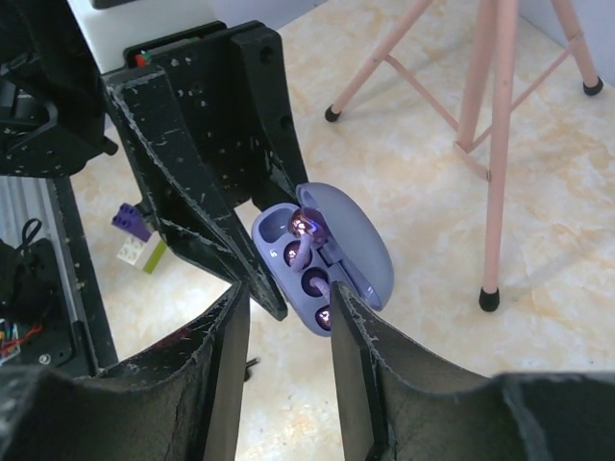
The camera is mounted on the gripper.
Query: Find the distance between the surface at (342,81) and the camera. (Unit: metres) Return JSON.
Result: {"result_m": 0.61}
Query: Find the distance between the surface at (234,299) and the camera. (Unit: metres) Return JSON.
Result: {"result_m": 0.12}
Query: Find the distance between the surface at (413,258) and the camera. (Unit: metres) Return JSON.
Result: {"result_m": 0.48}
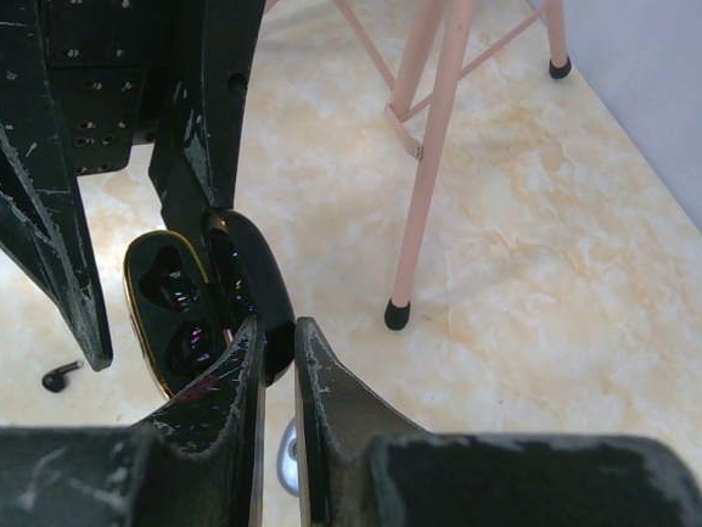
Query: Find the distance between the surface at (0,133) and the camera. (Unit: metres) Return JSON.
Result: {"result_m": 0.12}
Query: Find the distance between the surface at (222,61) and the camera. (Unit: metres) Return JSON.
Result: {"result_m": 0.16}
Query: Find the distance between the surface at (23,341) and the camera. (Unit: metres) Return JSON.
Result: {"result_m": 0.41}
